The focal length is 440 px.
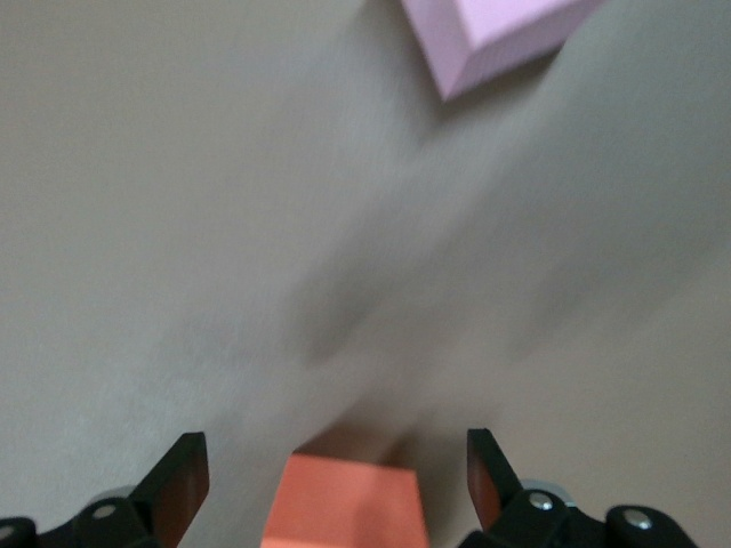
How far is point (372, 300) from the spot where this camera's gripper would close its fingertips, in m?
0.066

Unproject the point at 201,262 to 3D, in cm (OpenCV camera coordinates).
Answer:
(-7.8, -0.6, 20.6)

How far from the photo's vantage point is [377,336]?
209 mm

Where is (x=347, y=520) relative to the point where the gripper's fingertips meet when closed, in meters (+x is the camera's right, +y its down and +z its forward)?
(0.003, 0.035, 0.006)

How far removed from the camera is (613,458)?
0.706 feet

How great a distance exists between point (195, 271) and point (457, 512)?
174 mm

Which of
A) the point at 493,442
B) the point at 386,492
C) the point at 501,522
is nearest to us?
the point at 501,522

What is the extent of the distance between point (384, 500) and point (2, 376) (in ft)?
0.631

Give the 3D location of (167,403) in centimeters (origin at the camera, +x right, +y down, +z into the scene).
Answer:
(-9.8, 6.2, 21.4)

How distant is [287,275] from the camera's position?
0.678 ft

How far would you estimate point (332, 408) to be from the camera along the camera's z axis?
0.701ft

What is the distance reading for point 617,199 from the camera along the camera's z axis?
20.1 cm

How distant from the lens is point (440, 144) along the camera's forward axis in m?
0.199

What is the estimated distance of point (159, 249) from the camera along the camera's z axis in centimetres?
20.6

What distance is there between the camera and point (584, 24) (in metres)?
0.193

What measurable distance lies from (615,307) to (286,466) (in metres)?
0.176

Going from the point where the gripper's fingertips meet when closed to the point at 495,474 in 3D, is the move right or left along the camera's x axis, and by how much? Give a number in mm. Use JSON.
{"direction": "right", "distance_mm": 45}

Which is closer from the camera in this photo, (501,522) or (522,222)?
(501,522)

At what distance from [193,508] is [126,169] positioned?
0.490 feet

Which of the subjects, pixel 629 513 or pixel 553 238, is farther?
pixel 553 238

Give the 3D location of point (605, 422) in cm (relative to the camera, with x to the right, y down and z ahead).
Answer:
(11.6, 7.2, 21.3)

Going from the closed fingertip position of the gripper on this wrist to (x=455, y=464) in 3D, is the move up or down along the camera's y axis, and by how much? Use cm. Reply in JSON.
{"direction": "down", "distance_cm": 3.3}

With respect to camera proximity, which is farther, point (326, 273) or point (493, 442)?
point (326, 273)

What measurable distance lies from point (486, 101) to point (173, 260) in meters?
0.161

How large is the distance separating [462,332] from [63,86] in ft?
0.704

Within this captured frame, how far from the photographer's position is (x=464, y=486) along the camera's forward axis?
218mm

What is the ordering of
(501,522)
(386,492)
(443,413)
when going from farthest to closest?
(443,413) → (386,492) → (501,522)
